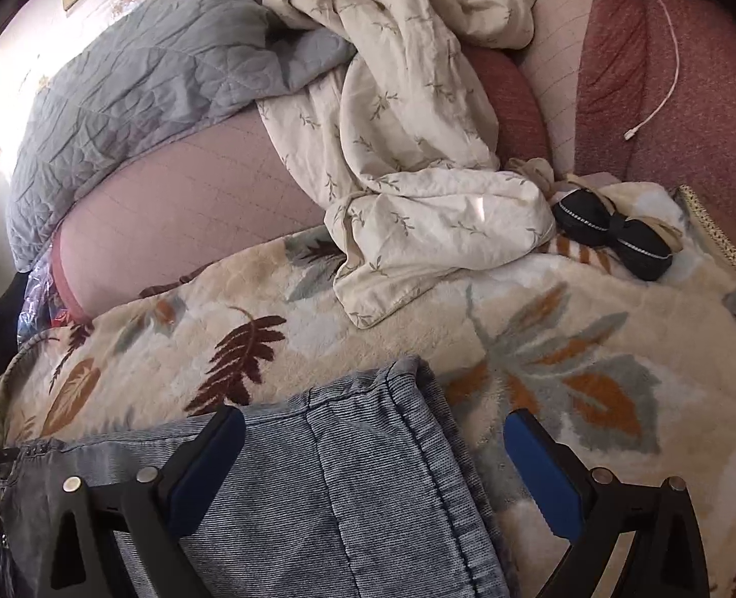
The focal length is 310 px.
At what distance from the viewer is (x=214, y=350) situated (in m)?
0.235

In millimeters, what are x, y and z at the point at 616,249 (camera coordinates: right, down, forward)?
(190, -42, 181)

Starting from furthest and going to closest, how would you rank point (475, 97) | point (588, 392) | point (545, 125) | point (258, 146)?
point (545, 125), point (258, 146), point (475, 97), point (588, 392)

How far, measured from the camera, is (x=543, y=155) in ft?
1.016

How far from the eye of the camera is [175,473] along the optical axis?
0.062 meters

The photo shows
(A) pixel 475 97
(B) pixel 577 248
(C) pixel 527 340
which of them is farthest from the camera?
(A) pixel 475 97

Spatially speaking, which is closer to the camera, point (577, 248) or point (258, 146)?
point (577, 248)

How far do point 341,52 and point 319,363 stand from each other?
289 mm

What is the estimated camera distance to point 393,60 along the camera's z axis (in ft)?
0.687

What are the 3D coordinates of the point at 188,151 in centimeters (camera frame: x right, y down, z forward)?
(-20.2, -17.0, 28.1)

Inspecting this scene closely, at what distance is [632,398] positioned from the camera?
12.0cm

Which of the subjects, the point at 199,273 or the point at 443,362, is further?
the point at 199,273

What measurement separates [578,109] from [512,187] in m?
0.228

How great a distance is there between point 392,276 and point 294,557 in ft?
0.603

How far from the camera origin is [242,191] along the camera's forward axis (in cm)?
29.9

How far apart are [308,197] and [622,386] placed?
0.311m

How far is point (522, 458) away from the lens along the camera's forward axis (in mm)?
87

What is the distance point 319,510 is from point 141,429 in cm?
17.8

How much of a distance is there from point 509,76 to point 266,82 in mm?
278

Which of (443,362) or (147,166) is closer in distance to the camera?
(443,362)

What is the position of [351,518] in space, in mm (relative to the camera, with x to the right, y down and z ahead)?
(-8, 103, 121)

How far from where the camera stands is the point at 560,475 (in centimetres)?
6.2

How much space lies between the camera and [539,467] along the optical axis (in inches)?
2.93
